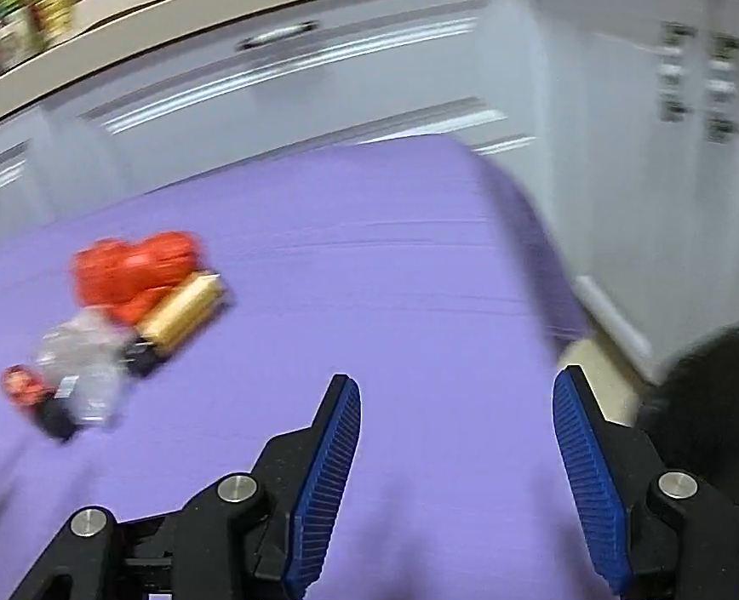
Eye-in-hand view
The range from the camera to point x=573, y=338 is 60.5 cm.
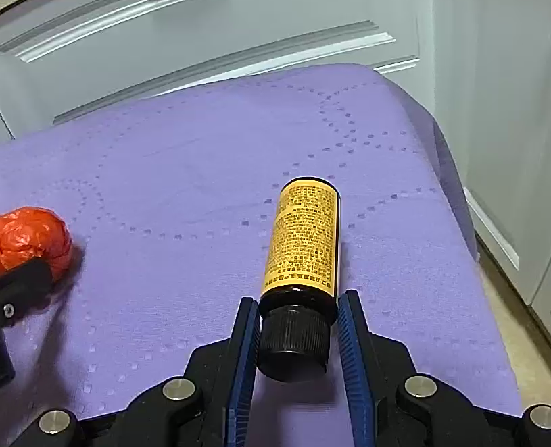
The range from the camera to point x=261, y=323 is 11.6 cm.
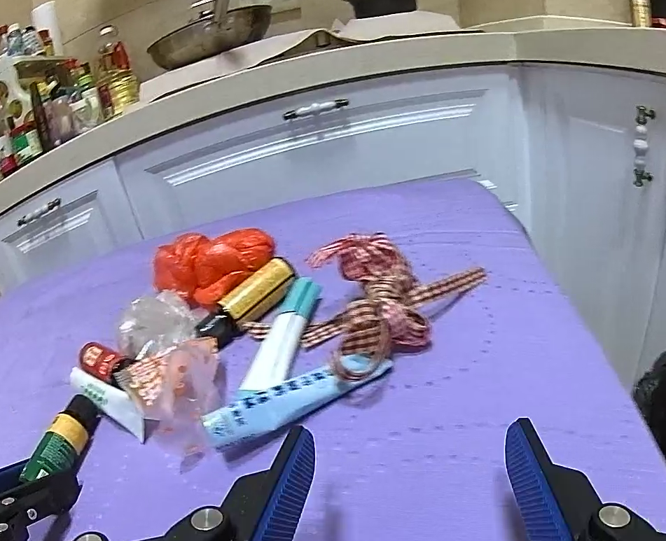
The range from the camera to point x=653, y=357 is 54.8 cm.
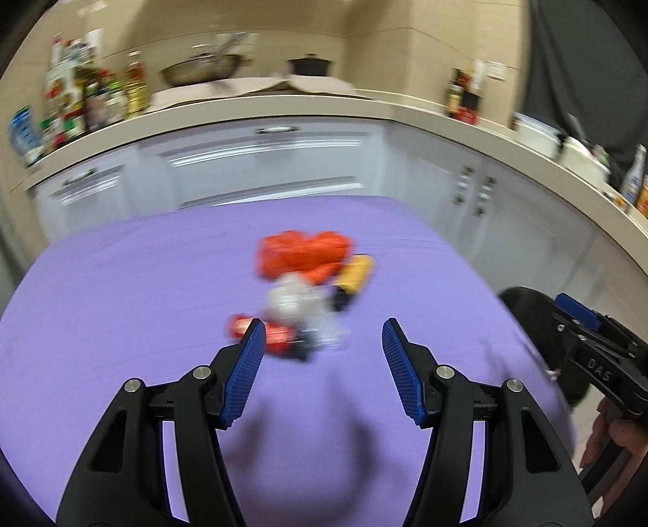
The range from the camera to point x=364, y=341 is 21.5 cm.
